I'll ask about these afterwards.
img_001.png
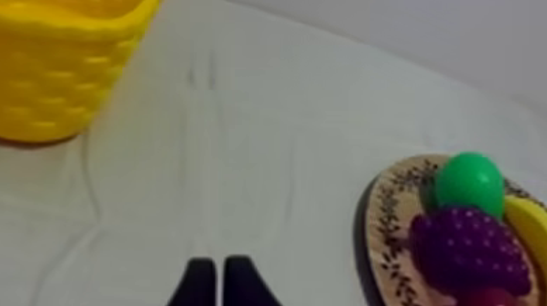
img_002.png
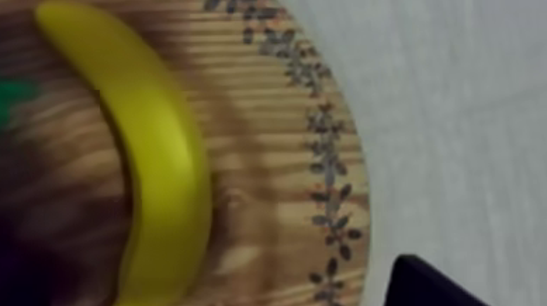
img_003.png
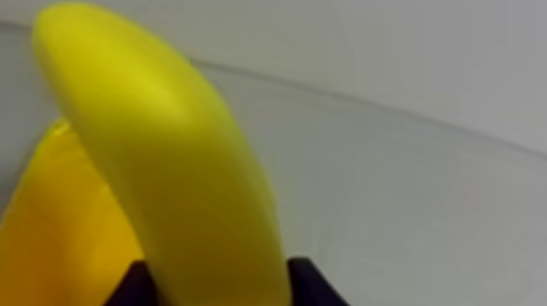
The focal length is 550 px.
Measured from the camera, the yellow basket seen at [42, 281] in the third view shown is 16.9 inches away.
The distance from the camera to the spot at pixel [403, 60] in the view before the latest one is 12.2 inches.
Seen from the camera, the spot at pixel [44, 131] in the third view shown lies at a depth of 20.5 inches.
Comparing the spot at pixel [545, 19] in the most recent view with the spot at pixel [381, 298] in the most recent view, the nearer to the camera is the spot at pixel [545, 19] in the most recent view.
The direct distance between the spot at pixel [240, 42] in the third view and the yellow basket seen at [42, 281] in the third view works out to 11.8 inches.
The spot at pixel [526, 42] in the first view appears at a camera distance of 29.0 inches.
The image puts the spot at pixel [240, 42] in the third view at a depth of 21.4 inches.
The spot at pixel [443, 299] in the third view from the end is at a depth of 16.0 inches.
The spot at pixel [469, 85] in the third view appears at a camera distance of 20.7 inches.
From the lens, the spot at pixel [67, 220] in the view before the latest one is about 9.8 inches away.
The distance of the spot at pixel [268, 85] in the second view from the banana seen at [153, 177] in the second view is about 3.0 inches.
